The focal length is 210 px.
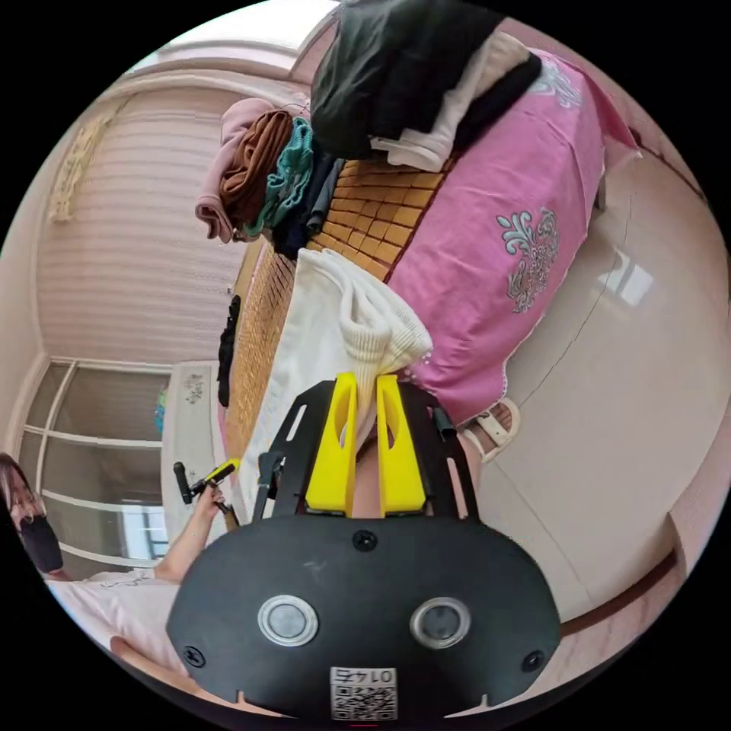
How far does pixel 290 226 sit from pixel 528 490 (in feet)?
3.936

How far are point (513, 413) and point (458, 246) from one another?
0.702 m

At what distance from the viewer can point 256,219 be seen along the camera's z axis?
44.4 cm

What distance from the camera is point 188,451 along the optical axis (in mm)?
1632

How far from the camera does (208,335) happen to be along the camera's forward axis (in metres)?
2.315

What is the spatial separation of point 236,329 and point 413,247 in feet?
5.496

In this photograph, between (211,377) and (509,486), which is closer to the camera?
(509,486)

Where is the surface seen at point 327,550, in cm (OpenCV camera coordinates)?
(-0.9, 4.4, 4.1)

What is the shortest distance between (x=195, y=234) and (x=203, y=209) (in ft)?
6.458

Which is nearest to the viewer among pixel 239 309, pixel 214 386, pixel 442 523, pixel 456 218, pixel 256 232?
pixel 442 523

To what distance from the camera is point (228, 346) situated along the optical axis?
1.554 meters

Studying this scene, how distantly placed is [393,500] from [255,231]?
661 mm

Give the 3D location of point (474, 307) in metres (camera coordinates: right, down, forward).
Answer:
(0.133, -0.078, 0.230)

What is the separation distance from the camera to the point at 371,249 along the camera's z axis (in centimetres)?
30.7

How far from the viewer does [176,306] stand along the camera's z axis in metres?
1.812

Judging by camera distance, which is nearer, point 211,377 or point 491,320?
point 491,320

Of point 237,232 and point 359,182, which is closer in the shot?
point 359,182

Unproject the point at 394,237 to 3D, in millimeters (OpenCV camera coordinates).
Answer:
(45, -193, 268)

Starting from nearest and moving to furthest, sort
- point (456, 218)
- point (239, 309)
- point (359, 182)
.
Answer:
point (456, 218) → point (359, 182) → point (239, 309)

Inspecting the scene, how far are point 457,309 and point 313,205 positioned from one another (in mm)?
464

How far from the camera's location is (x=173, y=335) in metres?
2.001

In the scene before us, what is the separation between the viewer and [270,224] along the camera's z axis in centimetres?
48.2

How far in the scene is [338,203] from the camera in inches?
15.79
